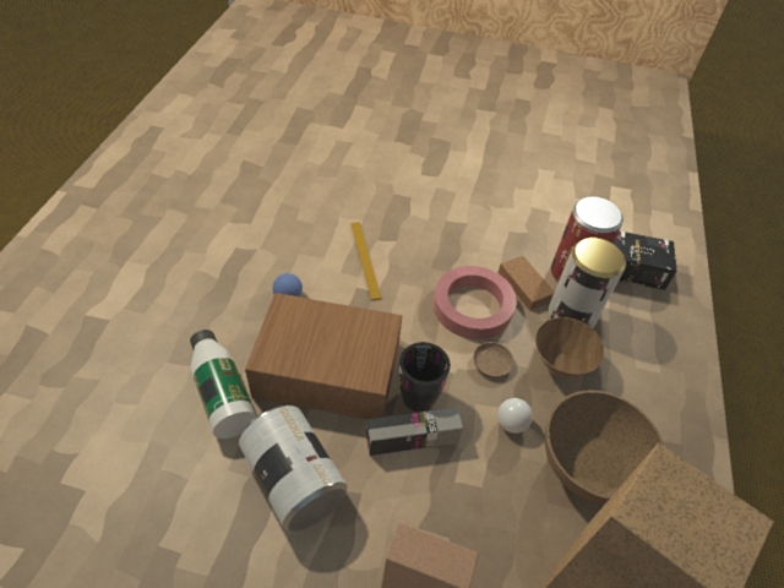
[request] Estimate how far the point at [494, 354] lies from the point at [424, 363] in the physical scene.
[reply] 4.4 inches
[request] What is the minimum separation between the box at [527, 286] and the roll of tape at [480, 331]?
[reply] 0.5 inches
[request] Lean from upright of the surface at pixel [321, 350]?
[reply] 90 degrees
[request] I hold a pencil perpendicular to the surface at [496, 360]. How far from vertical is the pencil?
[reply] 0 degrees
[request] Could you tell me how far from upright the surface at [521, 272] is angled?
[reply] 90 degrees
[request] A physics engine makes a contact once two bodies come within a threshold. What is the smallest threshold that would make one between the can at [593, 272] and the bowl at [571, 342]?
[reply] 0.5 inches
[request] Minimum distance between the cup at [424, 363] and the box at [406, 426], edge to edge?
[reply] 0.5 inches
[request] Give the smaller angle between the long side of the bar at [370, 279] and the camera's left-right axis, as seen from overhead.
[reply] 77 degrees
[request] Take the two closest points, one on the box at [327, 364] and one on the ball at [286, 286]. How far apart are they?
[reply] 1.0 inches
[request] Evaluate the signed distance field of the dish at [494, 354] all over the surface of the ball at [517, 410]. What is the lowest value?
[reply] 1.6 inches
